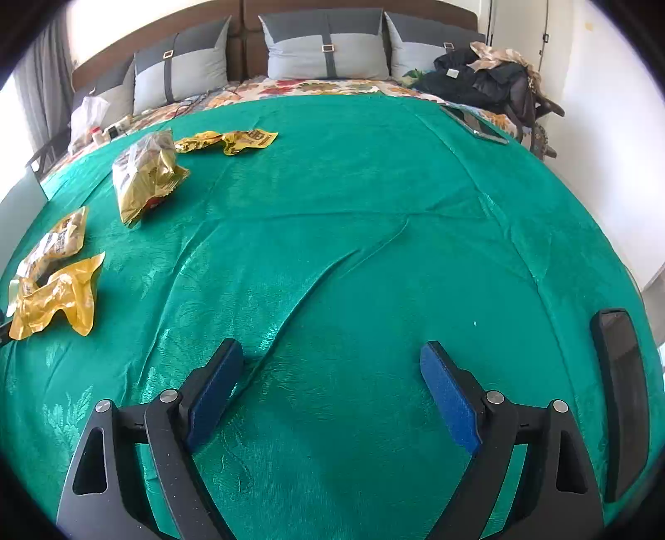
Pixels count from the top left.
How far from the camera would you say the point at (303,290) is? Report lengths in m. It's 0.141 meters away.
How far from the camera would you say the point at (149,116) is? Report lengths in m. It's 0.774 meters away.
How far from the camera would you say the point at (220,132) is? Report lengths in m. It's 0.303 meters away.
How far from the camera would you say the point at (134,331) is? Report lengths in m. It's 0.121 meters away.
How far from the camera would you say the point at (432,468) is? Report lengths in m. It's 0.083 meters away.
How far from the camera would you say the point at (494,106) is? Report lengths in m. It's 0.728 meters away.
